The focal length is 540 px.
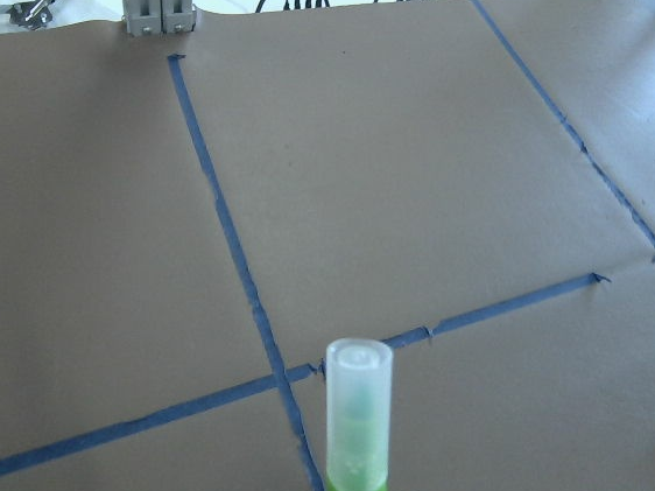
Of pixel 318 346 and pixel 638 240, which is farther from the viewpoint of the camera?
pixel 638 240

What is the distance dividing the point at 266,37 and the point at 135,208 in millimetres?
258

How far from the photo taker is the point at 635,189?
0.573 metres

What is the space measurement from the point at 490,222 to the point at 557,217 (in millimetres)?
74

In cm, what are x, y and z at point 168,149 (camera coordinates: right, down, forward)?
(-14.3, -8.6, 48.3)

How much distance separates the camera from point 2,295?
1.267 ft

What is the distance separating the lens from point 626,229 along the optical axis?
0.540 m

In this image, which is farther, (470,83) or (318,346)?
(470,83)

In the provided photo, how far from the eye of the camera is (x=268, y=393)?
15.20 inches

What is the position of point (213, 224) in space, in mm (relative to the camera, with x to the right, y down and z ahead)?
(-95, -18, 451)

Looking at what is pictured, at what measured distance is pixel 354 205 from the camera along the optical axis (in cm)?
49.0

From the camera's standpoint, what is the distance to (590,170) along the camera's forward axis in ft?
1.887

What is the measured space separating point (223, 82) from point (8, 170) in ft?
0.698

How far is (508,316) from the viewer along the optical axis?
0.459 meters

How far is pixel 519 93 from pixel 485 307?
29.0cm

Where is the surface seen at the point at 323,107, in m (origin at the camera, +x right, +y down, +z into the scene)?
(-0.004, -0.140, 0.548)

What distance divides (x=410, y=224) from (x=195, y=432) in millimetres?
253

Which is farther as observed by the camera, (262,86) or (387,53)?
(387,53)

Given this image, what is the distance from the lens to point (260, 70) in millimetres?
559

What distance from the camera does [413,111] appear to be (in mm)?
572

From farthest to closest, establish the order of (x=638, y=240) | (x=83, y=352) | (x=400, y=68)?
(x=400, y=68) > (x=638, y=240) > (x=83, y=352)

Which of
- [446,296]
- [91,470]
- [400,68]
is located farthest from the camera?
[400,68]

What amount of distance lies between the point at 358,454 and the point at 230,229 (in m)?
0.311
